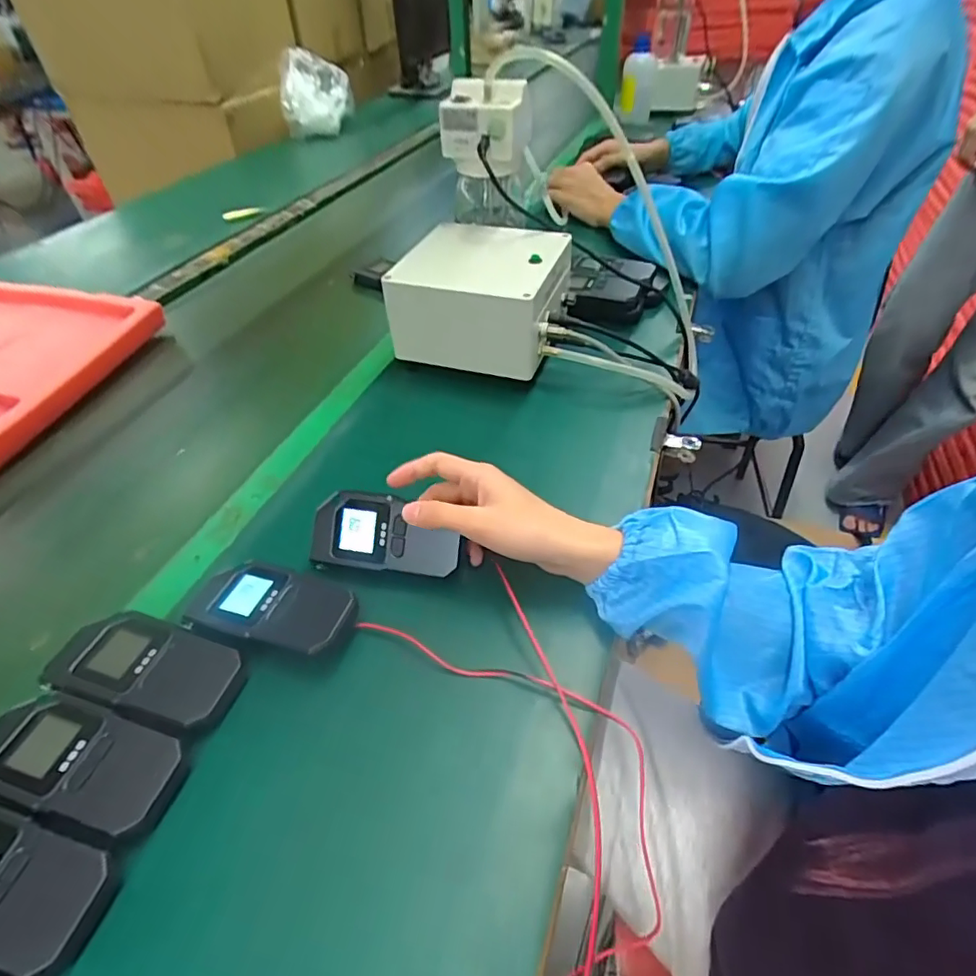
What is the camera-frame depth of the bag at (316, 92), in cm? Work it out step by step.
Edge pixels: (300, 46), (300, 139)
Actual size across the view ≈ 22.0 cm
Size in pixels = 139 - 46 = 93 px
Focal length ≈ 550 px
Depth = focal length · actual size / size in pixels = 550 · 22.0 / 93 = 130.1 cm
